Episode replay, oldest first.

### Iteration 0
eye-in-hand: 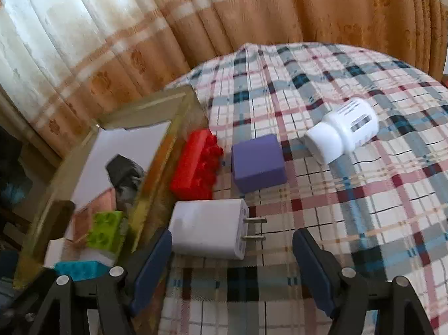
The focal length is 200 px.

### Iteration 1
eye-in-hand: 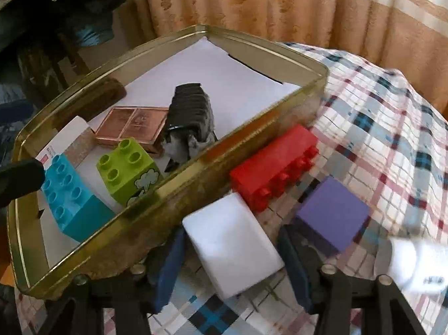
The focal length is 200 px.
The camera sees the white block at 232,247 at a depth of 102 millimetres.
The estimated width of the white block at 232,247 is 37 millimetres.
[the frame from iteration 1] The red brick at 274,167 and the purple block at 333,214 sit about 46 millimetres from each other.
